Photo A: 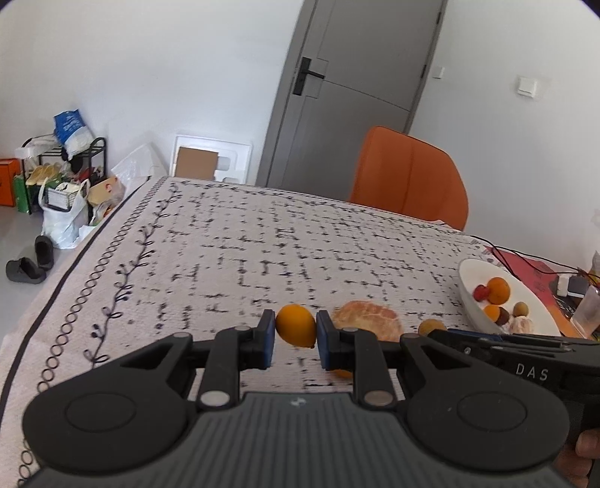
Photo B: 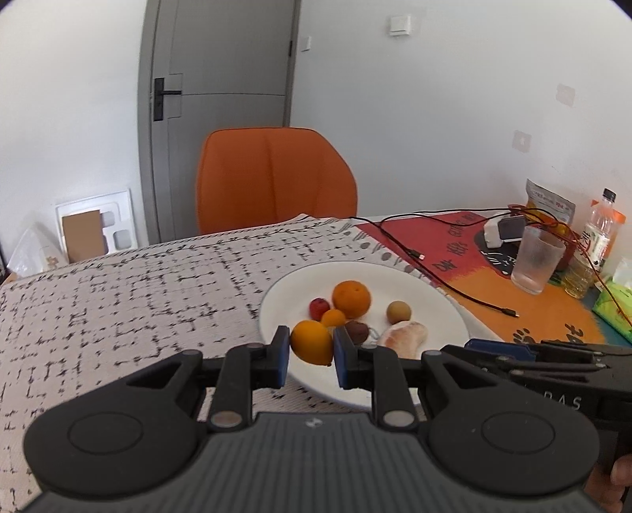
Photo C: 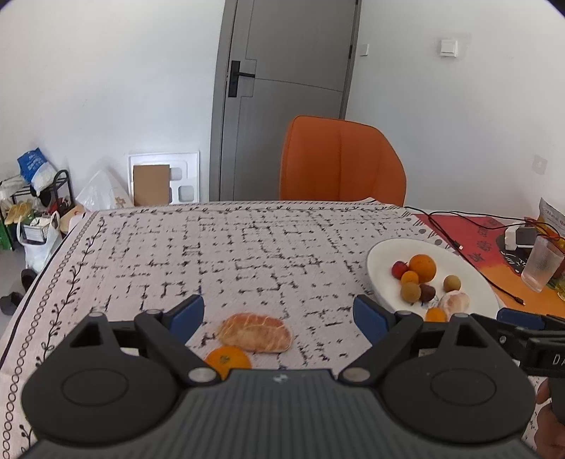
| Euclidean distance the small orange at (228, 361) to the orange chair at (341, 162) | 0.750 m |
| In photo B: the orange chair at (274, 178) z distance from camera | 0.775 m |
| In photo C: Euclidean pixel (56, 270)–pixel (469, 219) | 0.914 m |
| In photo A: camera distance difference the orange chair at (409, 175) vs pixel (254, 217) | 0.439 m |
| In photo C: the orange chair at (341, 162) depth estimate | 0.812 m |
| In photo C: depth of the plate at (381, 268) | 0.322 m |
